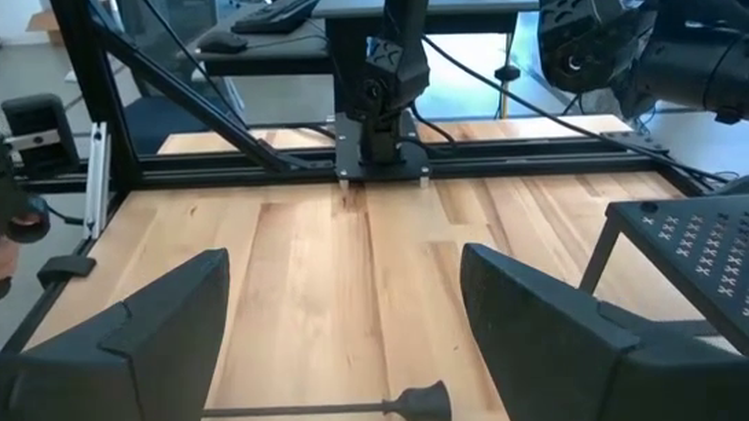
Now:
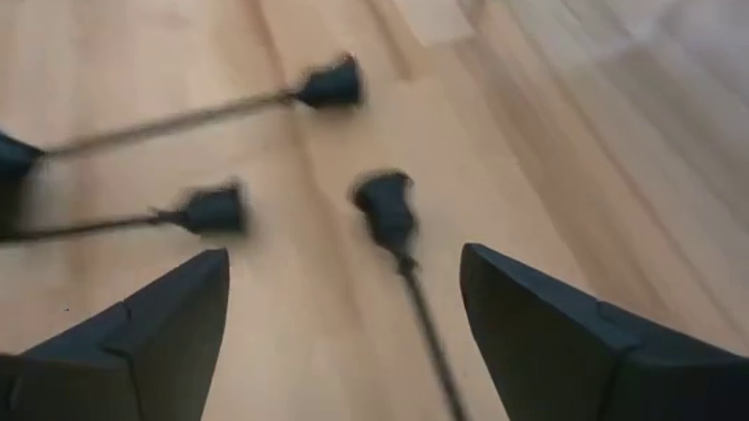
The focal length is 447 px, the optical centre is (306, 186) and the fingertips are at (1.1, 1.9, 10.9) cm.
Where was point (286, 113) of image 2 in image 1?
[385, 418]
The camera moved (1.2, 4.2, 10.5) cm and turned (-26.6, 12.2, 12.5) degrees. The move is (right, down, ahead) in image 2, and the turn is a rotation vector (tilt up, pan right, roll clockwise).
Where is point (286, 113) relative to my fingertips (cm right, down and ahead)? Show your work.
Match in image 1: (385, 418)
Lens distortion: small
Without the rotation = (385, 418) rotated by (26.6, -12.2, -12.5) degrees = (306, 182)
Shift in y = 182 - 113 = 69 px
Pixels from centre = 182 - 186 = -4 px
Depth = (focal length * move down - pixels from centre * move ahead) / shift = (447 * 4.2 - (-4) * 10.5) / 69 = (1877.4 - (-42)) / 69 = 1919.4 / 69 = 27.8 cm
Right of the camera = (x - centre x) * depth / focal length = (286 - 306) * 27.8 / 447 = -1.2 cm
Down from the camera = (y - centre y) * depth / focal length = (113 - 186) * 27.8 / 447 = -4.5 cm
From the fingertips = (right, down, depth) - fingertips = (-1.2, -4.5, 27.8) - (1.1, 1.9, 10.9) = (-2.3, -6.4, 16.9) cm
Between the fingers? no
